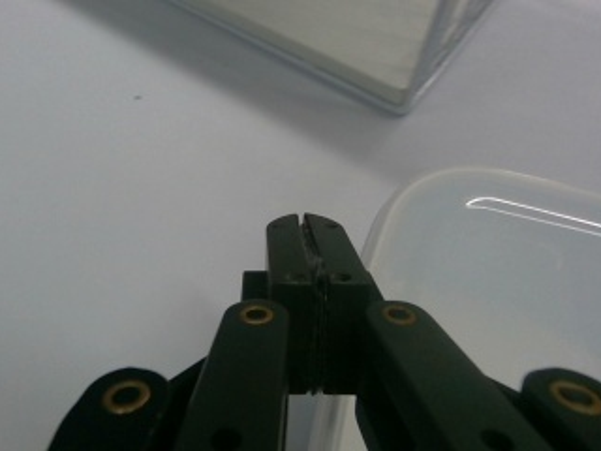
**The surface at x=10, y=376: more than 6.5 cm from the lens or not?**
Yes

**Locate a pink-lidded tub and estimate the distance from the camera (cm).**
The camera can't see the pink-lidded tub from here.

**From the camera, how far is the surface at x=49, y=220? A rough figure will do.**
The depth of the surface at x=49, y=220 is 18 cm.

